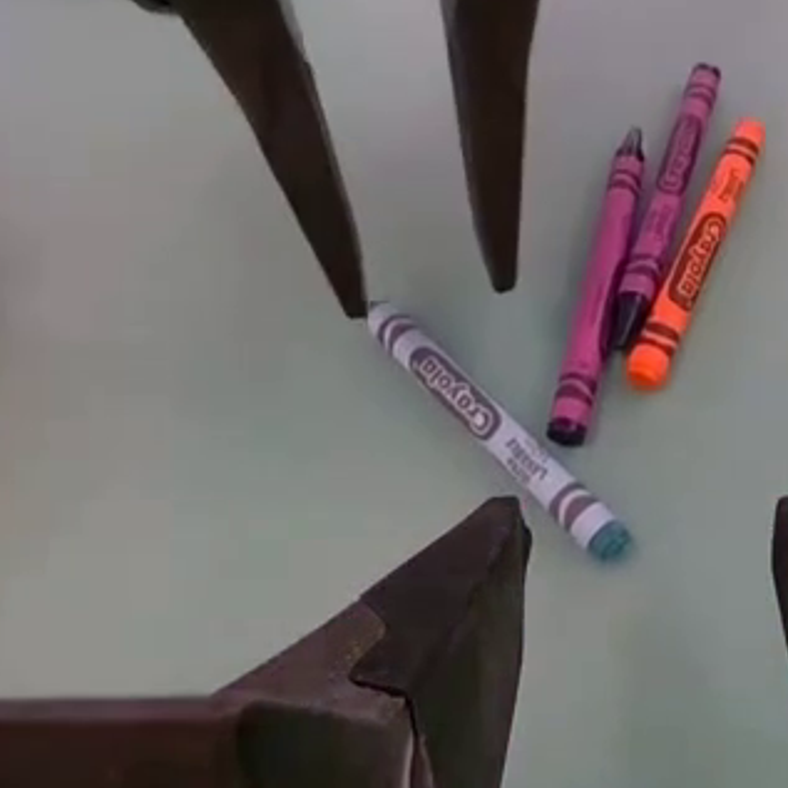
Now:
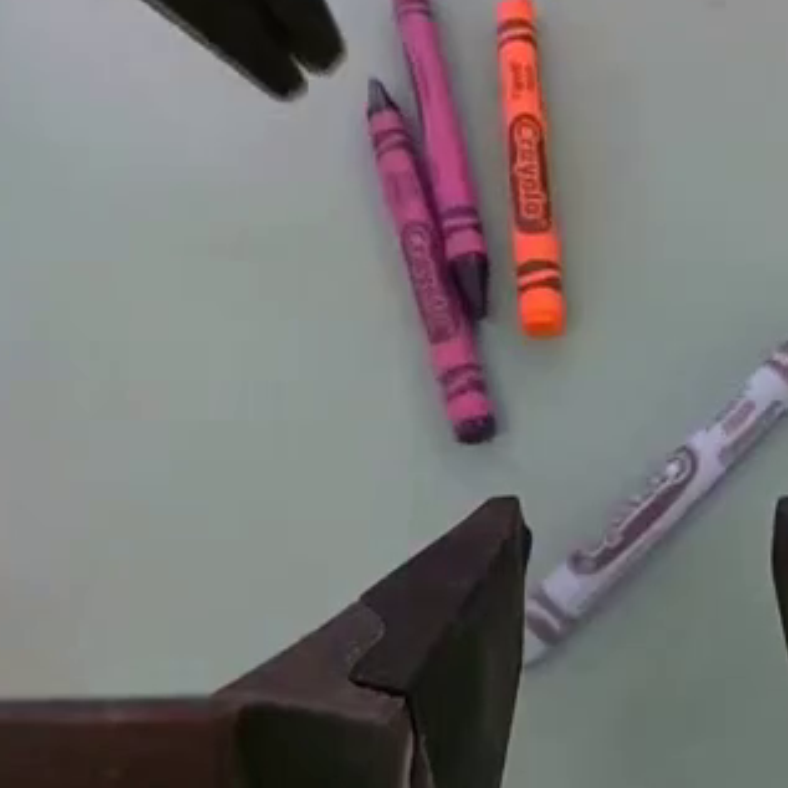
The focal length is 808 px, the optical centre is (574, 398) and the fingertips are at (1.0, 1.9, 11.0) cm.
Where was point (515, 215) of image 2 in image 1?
[672, 286]
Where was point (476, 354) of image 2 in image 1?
[599, 374]
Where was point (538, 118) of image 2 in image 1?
[726, 221]
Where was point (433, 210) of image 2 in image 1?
[629, 249]
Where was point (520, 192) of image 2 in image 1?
[686, 271]
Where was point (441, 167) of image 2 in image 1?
[654, 217]
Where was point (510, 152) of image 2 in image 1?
[693, 238]
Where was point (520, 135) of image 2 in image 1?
[708, 228]
